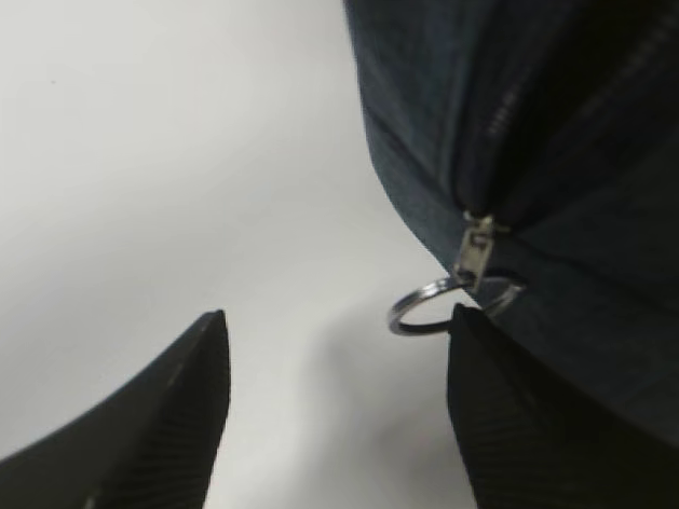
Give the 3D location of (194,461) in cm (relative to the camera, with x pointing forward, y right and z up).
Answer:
(9.6, -2.6, -3.7)

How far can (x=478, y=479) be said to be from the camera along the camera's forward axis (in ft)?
0.34

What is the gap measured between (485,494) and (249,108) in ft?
0.58

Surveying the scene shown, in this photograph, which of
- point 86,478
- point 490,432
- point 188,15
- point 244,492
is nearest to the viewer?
point 86,478

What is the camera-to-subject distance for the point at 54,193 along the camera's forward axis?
0.727 feet

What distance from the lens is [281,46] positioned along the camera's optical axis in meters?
0.24

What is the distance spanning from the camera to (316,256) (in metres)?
0.19

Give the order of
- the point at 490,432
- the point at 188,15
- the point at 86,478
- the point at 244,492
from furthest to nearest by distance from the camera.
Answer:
the point at 188,15
the point at 244,492
the point at 490,432
the point at 86,478

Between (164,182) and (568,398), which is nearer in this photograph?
(568,398)

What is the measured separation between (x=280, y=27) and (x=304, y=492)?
0.633 ft

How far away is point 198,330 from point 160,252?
10.7 centimetres

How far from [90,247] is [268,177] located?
7.4 centimetres

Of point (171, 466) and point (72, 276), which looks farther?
point (72, 276)

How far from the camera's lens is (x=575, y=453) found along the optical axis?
0.222 ft

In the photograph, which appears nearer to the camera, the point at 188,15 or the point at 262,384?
the point at 262,384

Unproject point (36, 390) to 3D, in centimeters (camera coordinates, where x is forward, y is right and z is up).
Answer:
(18.9, -10.6, -4.8)

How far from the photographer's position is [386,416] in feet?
0.55

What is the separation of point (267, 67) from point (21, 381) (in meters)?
0.16

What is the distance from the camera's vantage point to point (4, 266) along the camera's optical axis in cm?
21.1

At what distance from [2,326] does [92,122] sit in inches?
3.65

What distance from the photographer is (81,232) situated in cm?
21.2

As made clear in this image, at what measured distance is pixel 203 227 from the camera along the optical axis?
20.5cm

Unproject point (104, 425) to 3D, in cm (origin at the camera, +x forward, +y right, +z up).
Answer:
(7.6, -3.3, -2.4)
